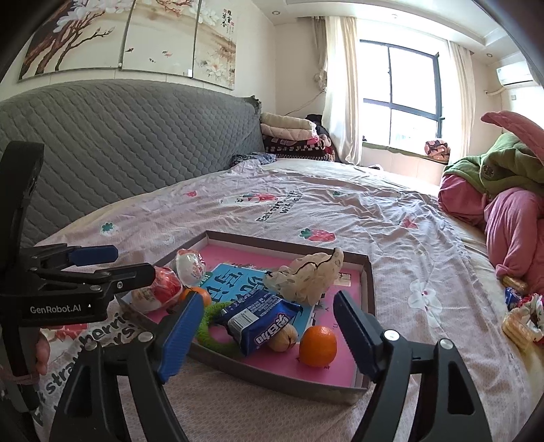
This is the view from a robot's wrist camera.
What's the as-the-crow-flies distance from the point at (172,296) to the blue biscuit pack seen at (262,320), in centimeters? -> About 12.1 cm.
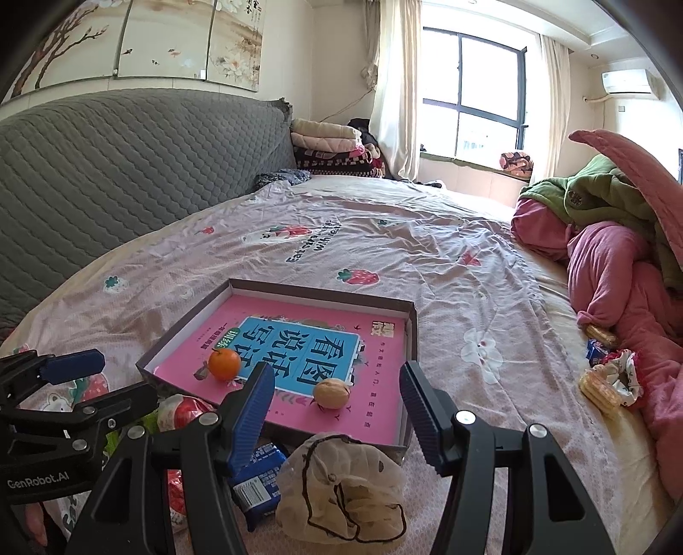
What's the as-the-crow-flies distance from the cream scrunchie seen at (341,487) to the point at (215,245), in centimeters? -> About 59.0 cm.
